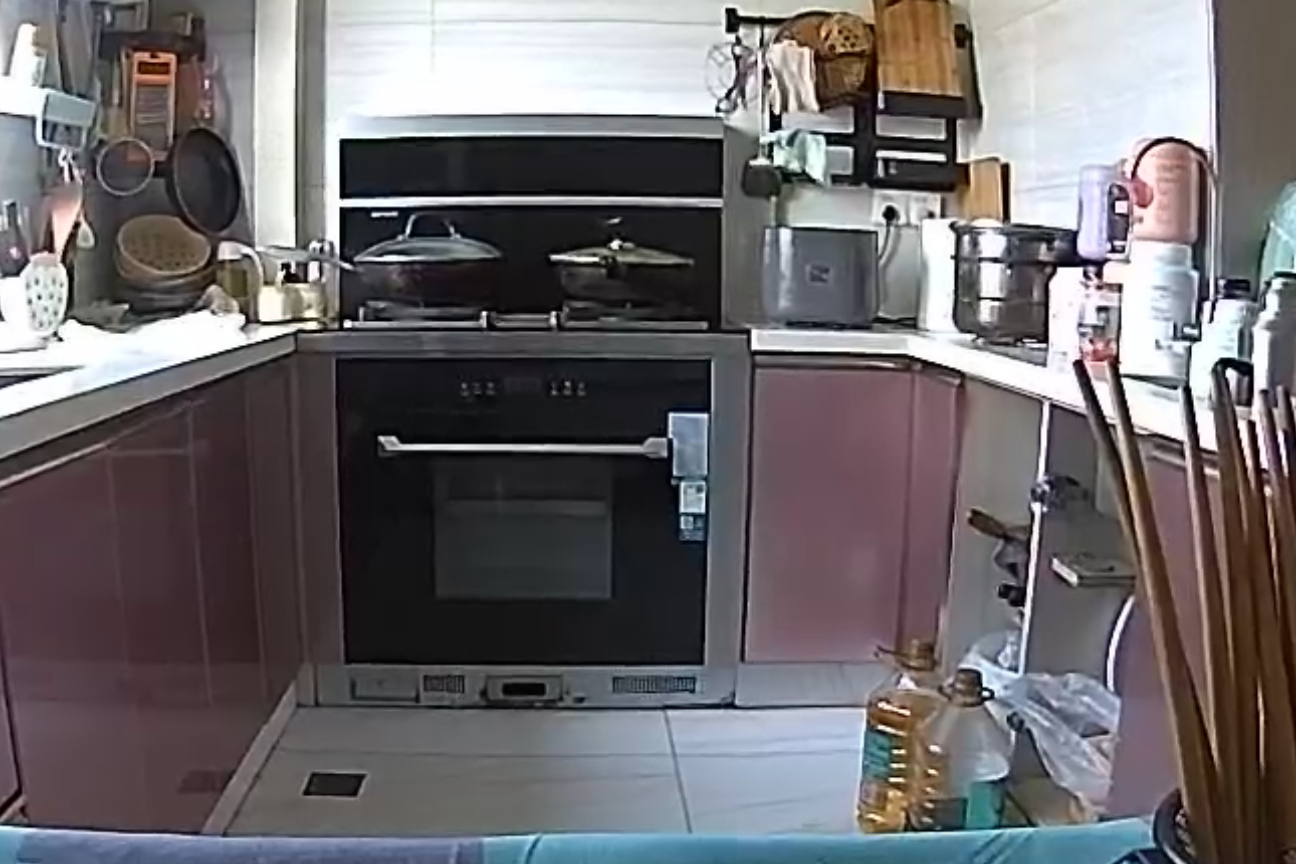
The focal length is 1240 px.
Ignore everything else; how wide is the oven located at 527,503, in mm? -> Around 845 millimeters
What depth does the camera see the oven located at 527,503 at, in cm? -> Around 239.5 centimeters
